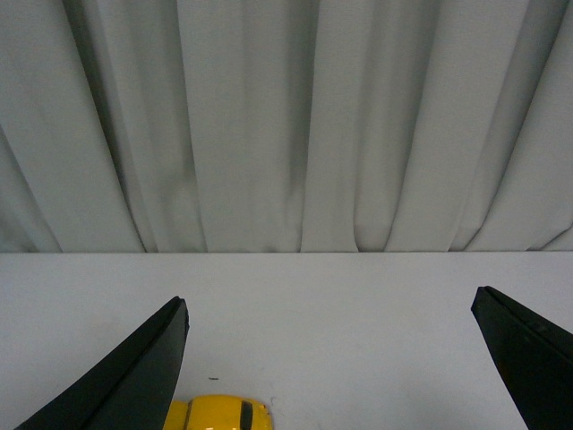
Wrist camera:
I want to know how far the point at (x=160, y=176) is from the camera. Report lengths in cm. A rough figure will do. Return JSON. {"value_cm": 46}
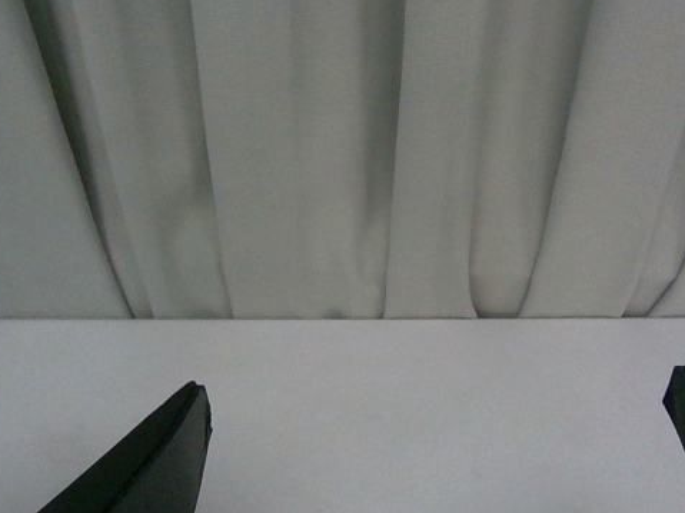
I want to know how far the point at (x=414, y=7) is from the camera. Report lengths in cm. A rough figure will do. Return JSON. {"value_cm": 35}
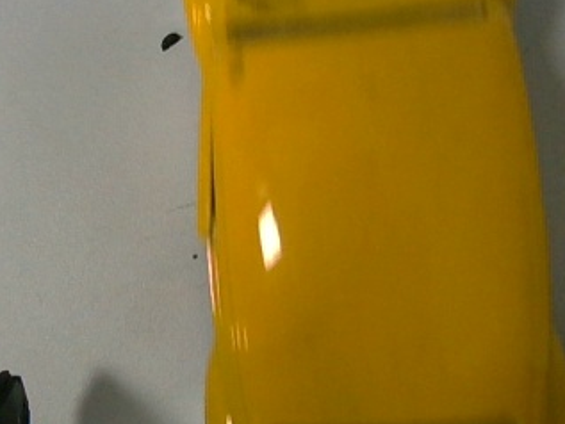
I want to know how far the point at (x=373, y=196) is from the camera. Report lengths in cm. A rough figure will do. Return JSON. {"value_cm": 8}
